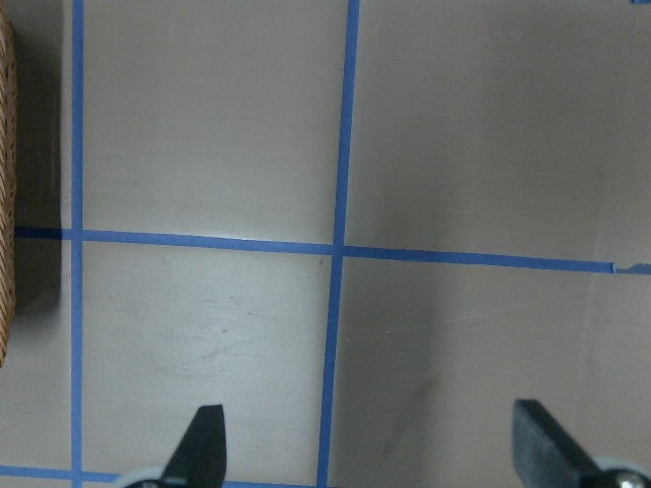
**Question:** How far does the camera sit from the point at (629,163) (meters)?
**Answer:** It's roughly 0.422m from the lens.

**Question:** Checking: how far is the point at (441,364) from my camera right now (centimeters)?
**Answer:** The depth is 44.5cm.

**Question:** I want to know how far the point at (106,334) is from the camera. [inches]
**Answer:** That's 17.4in.

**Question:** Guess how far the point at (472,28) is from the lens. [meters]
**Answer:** It's 0.407m away.

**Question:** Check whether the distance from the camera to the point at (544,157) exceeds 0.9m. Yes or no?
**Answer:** No

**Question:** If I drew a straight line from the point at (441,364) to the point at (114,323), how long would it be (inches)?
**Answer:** About 12.2in, straight-line.

